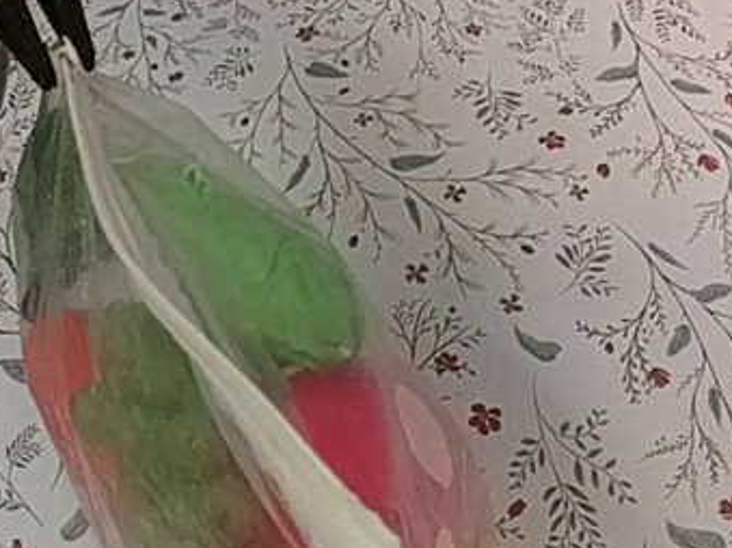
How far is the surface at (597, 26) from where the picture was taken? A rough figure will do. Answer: approx. 53 cm
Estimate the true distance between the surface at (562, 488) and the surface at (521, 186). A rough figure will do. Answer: approx. 19 cm
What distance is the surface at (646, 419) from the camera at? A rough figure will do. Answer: approx. 34 cm
